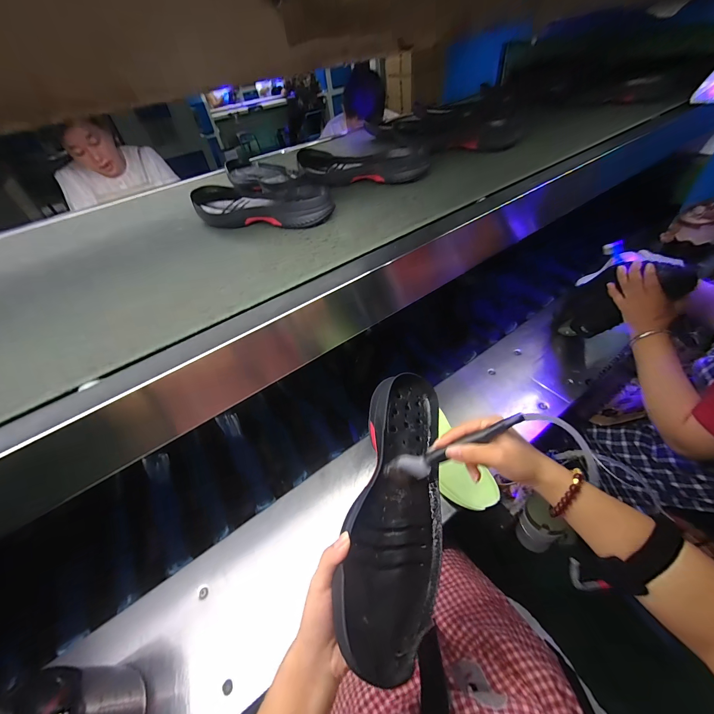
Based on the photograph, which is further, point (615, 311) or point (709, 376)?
point (615, 311)

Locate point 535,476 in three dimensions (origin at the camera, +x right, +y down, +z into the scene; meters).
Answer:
(0.190, 0.128, 0.328)

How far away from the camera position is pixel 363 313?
2.817 feet

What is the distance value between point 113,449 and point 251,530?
1.079ft

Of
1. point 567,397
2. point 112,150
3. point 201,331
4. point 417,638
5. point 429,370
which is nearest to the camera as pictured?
point 417,638

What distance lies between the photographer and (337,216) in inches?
23.44

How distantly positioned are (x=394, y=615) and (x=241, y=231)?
0.626 meters

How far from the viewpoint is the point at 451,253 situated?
37.30 inches

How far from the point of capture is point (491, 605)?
49.4 cm

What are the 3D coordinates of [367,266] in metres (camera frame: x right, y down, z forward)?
(0.014, -0.129, 0.438)

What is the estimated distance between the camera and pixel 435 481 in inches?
15.41

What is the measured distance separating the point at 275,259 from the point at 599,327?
28.96 inches

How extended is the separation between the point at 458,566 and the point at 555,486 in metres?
0.358

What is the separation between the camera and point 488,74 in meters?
1.380

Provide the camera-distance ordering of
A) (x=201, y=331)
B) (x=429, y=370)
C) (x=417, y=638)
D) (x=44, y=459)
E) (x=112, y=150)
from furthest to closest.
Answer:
(x=112, y=150) > (x=429, y=370) > (x=44, y=459) > (x=201, y=331) > (x=417, y=638)

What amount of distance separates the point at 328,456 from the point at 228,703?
416mm

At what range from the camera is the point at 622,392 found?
2.913 ft

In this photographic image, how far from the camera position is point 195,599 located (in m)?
0.545

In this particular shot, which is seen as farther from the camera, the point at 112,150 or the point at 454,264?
the point at 112,150

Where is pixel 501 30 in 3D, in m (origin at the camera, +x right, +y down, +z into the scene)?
(0.579, -1.312, 1.240)

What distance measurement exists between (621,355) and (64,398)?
44.39 inches

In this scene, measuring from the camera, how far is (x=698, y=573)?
26.9 centimetres

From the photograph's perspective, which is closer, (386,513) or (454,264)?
(386,513)
